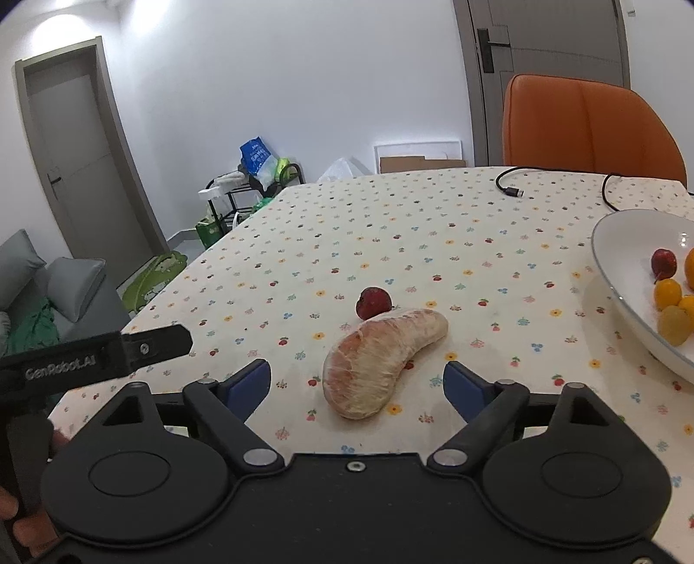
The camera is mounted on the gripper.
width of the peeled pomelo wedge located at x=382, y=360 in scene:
1.4 in
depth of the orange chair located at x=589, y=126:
18.9 in
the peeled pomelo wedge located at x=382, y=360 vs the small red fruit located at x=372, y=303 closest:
the peeled pomelo wedge
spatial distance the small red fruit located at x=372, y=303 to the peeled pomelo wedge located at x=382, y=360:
1.8 in
